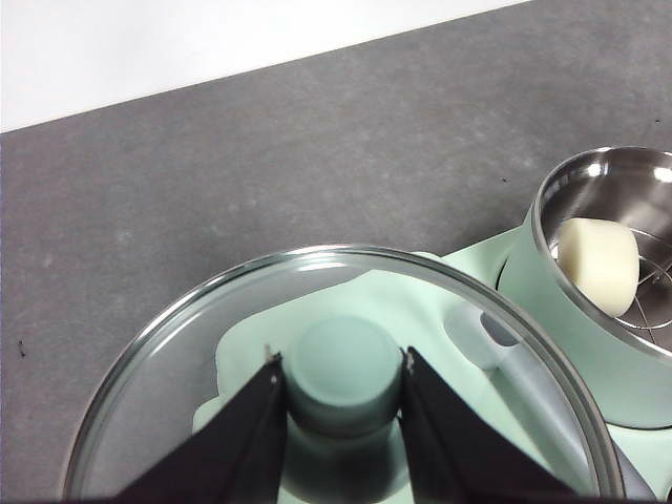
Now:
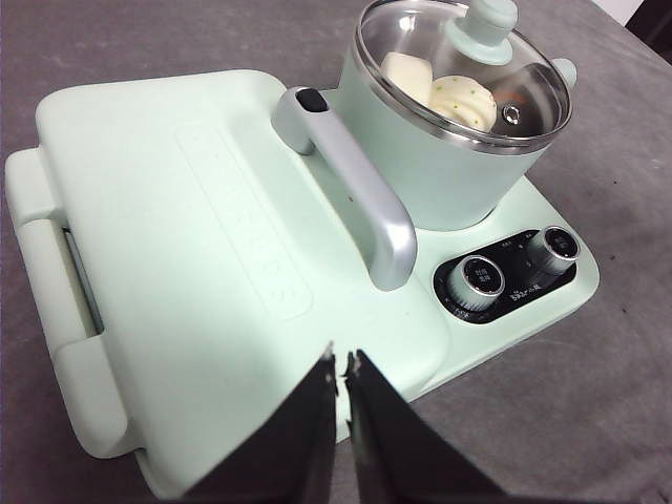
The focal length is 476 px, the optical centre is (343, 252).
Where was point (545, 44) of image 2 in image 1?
out of view
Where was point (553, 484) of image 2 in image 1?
out of view
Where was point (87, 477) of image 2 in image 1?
out of view
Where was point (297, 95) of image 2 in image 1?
[481, 319]
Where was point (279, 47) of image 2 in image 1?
[420, 168]
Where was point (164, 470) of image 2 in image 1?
out of view
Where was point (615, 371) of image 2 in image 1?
out of view
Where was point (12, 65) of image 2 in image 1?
[177, 242]
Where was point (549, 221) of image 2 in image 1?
out of view
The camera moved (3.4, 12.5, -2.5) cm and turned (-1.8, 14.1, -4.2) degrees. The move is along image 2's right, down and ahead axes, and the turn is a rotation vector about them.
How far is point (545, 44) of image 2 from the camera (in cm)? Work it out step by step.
In image 1: out of view, so can't triangulate
Estimated depth ≈ 72.1 cm
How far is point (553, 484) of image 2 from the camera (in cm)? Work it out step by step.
In image 1: out of view, so can't triangulate
Estimated depth ≈ 32.7 cm
